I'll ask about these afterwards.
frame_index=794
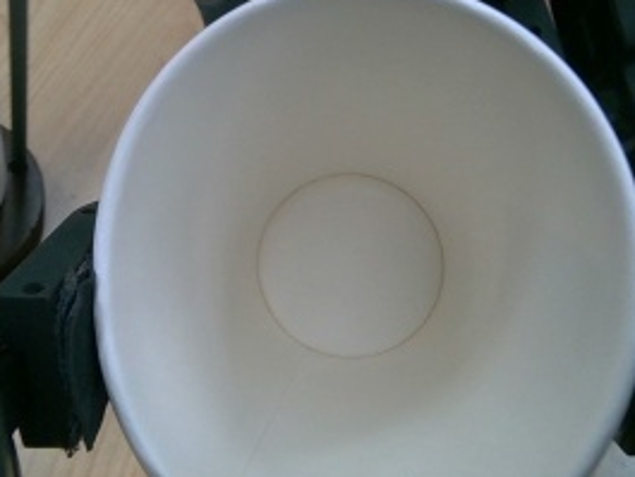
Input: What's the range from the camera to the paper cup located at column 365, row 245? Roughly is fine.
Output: 108 millimeters or so.
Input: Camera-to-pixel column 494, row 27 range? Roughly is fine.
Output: Approximately 69 millimeters.
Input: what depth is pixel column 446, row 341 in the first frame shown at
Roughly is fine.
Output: I'd estimate 93 millimeters.
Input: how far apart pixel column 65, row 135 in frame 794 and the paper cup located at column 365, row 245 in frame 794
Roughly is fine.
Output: Around 215 millimeters.
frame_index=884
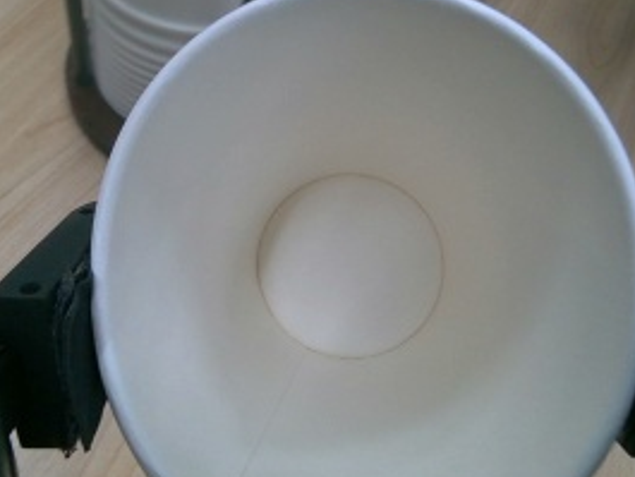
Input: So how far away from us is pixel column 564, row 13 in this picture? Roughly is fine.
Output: About 354 millimeters.
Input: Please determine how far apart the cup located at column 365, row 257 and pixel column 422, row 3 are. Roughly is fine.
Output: Straight line: 62 millimeters.
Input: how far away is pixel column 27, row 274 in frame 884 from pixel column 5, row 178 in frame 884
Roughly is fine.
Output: Around 169 millimeters.
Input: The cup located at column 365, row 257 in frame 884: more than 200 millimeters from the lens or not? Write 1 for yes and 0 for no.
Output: 0
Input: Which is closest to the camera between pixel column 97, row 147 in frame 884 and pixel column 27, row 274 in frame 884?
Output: Going with pixel column 27, row 274 in frame 884.
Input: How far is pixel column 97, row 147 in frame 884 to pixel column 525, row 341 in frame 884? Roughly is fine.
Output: roughly 194 millimeters
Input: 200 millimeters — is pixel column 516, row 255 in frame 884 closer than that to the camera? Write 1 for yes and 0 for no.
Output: 1
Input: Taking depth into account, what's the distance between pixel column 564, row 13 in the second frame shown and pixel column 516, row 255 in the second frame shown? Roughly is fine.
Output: I'd say 328 millimeters.
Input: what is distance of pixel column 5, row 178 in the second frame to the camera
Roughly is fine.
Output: The depth is 205 millimeters.
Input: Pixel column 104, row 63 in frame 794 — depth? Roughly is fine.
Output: Around 299 millimeters.
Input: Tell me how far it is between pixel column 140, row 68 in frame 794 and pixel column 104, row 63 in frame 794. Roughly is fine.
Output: approx 21 millimeters
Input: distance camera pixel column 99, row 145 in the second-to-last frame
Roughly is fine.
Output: Pixel column 99, row 145 in the second-to-last frame sits about 265 millimeters away.
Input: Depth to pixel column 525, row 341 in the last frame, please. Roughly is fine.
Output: 88 millimeters from the camera.
